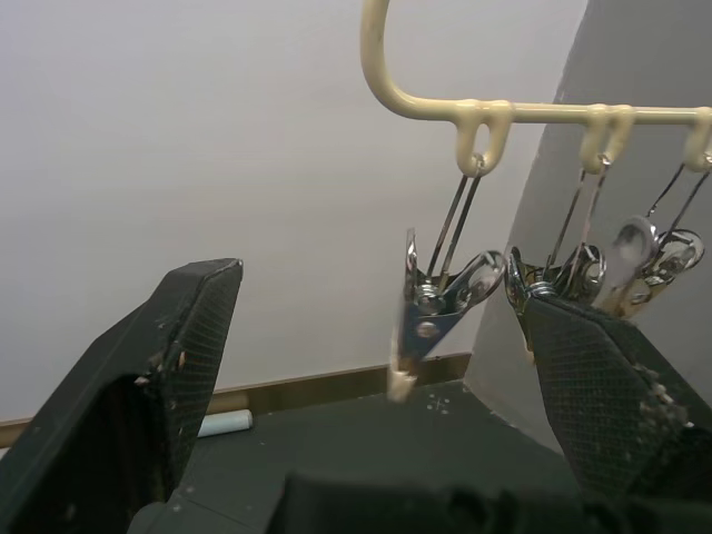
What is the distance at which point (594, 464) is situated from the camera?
0.252 ft

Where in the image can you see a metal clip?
(434, 306)

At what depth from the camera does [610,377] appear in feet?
0.241

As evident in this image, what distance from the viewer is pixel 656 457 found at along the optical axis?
6.4 cm

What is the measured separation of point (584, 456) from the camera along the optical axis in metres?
0.080

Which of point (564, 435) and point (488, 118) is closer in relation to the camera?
point (564, 435)

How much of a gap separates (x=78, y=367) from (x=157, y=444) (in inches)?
0.65

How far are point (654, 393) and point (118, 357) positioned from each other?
0.261ft

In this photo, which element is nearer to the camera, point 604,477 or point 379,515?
point 379,515

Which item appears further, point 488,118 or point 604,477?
point 488,118

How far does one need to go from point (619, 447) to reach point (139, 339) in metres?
0.078

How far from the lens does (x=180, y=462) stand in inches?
2.88

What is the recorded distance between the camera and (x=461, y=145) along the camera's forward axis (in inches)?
7.32

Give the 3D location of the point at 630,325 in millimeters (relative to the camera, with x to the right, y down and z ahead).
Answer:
(50, 10, 79)

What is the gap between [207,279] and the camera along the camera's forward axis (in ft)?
0.268

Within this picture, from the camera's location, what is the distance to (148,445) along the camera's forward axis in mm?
67

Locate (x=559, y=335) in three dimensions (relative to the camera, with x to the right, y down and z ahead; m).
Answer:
(0.043, 0.014, 0.091)

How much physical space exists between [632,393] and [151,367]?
0.239 feet
